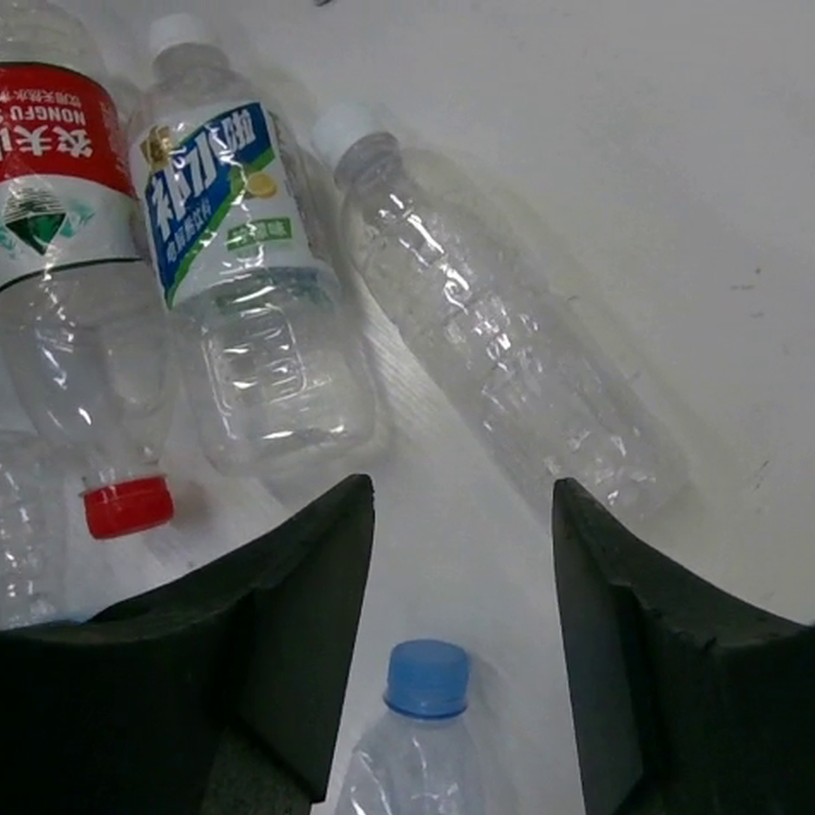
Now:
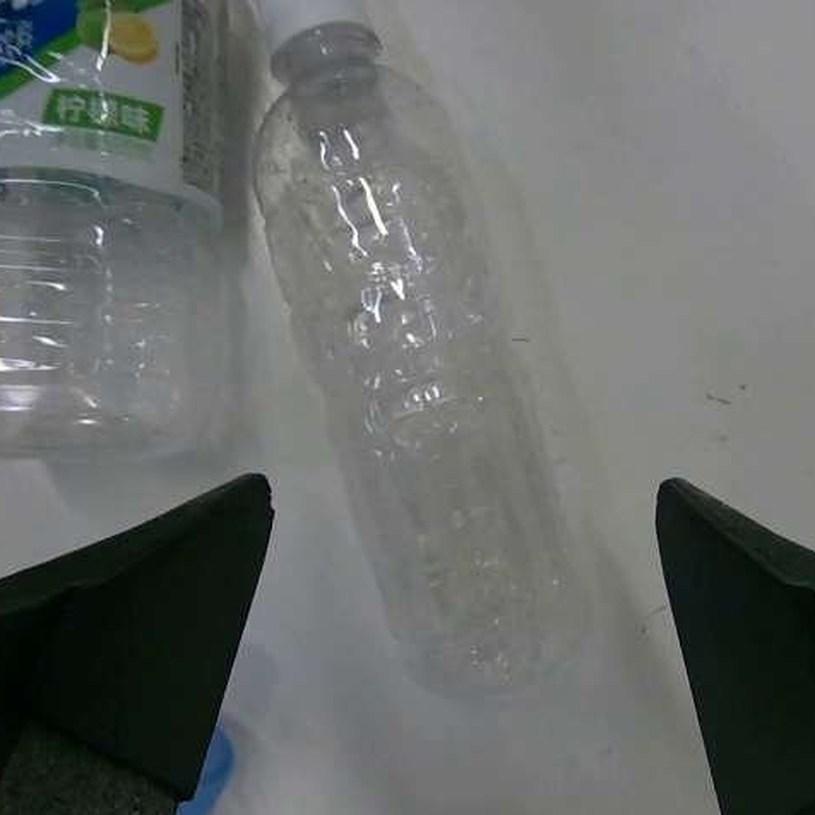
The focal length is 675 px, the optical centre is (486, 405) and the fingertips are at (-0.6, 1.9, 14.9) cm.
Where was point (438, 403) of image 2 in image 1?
[524, 365]
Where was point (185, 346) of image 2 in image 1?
[347, 381]
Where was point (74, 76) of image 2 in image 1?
[236, 218]
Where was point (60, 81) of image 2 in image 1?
[230, 224]
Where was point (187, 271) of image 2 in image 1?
[334, 323]
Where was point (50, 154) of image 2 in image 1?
[236, 267]
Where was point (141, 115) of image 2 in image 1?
[279, 226]
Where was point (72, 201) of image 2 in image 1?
[256, 292]
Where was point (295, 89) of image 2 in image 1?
[354, 189]
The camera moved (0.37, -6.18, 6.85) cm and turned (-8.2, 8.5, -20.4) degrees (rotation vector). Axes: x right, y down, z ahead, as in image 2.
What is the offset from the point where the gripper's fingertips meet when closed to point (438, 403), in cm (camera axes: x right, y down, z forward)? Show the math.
Match in image 1: (524, 365)
Lens distortion: small
Corrected for the turn = (524, 365) rotated by (8.2, -8.5, 20.4) degrees = (455, 267)
Shift in y = 267 - 403 = -136 px
Pixels from centre = 267 - 405 = -138 px
Depth = (focal length * move down - pixels from centre * move ahead) / shift = (675 * (-6.18) - (-138) * 6.85) / (-136) = (-4171.5 - (-945.3)) / (-136) = -3226.2 / (-136) = 23.7 cm
Right of the camera = (x - centre x) * depth / focal length = (438 - 486) * 23.7 / 675 = -1.7 cm
Down from the camera = (y - centre y) * depth / focal length = (403 - 405) * 23.7 / 675 = -0.1 cm
From the fingertips = (right, down, depth) - fingertips = (-1.7, -0.1, 23.7) - (-0.6, 1.9, 14.9) = (-1.1, -2.0, 8.8) cm
Would the fingertips close on that exact spot? no
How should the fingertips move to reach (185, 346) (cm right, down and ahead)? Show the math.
Match in image 1: (347, 381)
Lens distortion: small
Corrected for the turn = (347, 381) rotated by (8.2, -8.5, 20.4) degrees = (273, 213)
Shift in y = 213 - 346 = -133 px
Pixels from centre = 213 - 405 = -192 px
Depth = (focal length * move down - pixels from centre * move ahead) / shift = (675 * (-6.18) - (-192) * 6.85) / (-133) = (-4171.5 - (-1315.2)) / (-133) = -2856.3 / (-133) = 21.5 cm
Right of the camera = (x - centre x) * depth / focal length = (185 - 486) * 21.5 / 675 = -9.6 cm
Down from the camera = (y - centre y) * depth / focal length = (346 - 405) * 21.5 / 675 = -1.9 cm
From the fingertips = (right, down, depth) - fingertips = (-9.6, -1.9, 21.5) - (-0.6, 1.9, 14.9) = (-9.0, -3.8, 6.6) cm
Would the fingertips close on that exact spot? no
